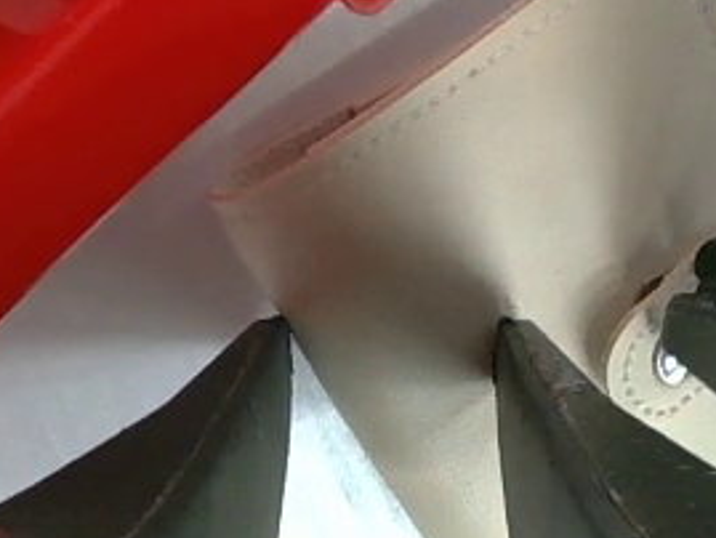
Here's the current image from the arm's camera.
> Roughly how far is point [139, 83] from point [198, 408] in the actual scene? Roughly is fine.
About 2 in
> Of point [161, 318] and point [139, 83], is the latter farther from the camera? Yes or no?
No
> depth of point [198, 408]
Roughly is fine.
About 4 in
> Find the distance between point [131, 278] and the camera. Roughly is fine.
About 6 in
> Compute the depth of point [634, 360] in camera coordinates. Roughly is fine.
About 6 in
